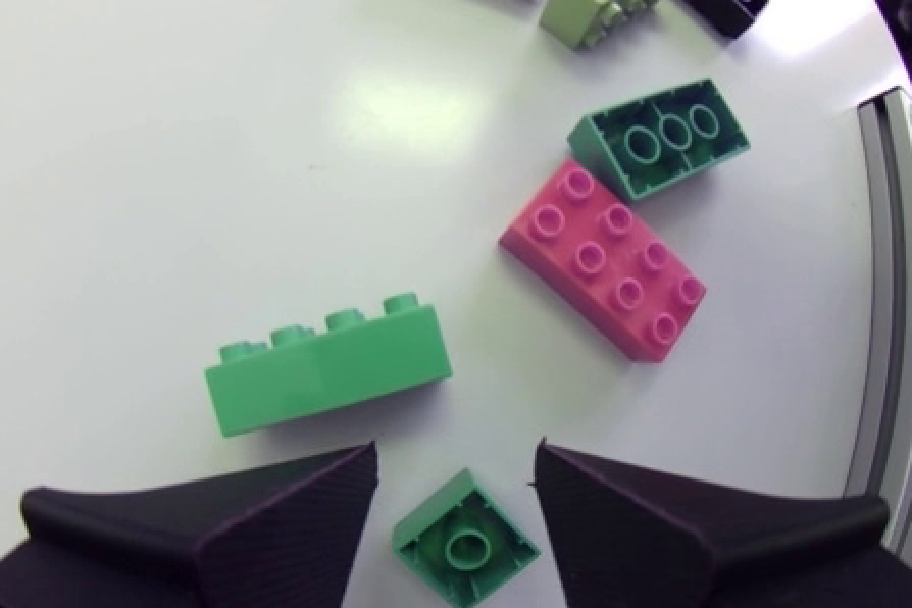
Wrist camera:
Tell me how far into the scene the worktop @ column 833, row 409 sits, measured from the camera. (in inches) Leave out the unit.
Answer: 6.4
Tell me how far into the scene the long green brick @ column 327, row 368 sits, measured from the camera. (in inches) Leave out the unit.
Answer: 4.4
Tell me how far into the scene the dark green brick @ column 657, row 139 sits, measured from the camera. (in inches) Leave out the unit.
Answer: 5.3
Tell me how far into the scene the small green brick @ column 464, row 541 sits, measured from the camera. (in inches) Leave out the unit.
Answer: 5.1
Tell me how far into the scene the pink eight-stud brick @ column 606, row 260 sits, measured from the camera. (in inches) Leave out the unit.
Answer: 5.2
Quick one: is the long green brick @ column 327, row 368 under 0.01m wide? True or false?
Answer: false
